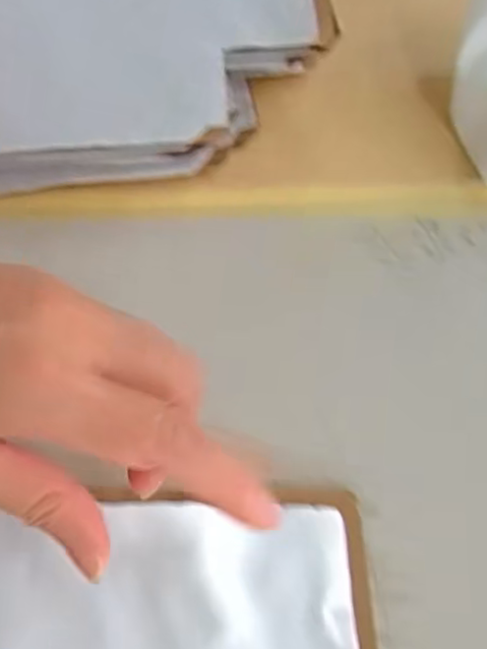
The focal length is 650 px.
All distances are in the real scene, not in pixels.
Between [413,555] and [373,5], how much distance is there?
296 millimetres

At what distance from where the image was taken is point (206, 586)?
240 millimetres

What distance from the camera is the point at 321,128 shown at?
1.134 ft

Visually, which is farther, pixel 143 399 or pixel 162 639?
pixel 162 639

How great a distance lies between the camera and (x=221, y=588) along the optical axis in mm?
240

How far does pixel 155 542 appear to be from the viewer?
24.3cm

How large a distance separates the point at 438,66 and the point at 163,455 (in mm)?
277

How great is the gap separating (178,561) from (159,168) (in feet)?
0.61

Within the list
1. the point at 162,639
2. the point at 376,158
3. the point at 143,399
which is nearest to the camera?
the point at 143,399

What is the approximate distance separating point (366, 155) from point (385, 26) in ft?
0.30

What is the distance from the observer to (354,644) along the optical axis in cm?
24.2

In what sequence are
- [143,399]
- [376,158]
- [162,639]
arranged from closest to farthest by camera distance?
[143,399]
[162,639]
[376,158]

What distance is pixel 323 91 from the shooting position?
0.36 m

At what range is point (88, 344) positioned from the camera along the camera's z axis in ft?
0.61

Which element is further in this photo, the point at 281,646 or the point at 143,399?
the point at 281,646

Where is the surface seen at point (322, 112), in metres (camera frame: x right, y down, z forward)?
(0.037, -0.106, 0.351)

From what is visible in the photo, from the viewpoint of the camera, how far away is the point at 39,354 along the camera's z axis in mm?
174

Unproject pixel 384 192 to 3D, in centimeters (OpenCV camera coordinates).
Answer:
(6.5, -6.1, 33.2)

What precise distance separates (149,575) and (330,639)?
7.1 centimetres

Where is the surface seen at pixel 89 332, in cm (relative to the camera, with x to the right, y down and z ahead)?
(-4.6, 0.3, 18.7)

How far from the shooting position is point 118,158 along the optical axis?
30.4cm

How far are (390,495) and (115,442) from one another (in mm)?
139
